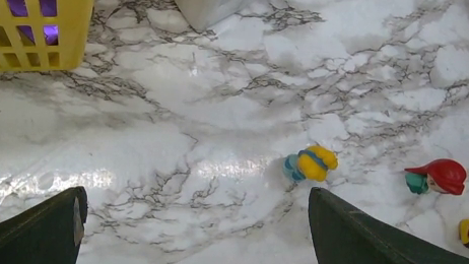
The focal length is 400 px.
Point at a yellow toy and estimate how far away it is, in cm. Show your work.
Location: (313, 162)
Edge pixels: (310, 146), (310, 179)
Span in pixels = 179 - 146 = 33 px
Physical span ~ 2.8 cm
Depth = focal length * physical span / span in pixels = 400 * 2.8 / 33 = 33.9 cm
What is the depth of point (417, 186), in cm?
40.3
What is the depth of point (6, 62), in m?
0.291
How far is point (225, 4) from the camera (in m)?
0.345
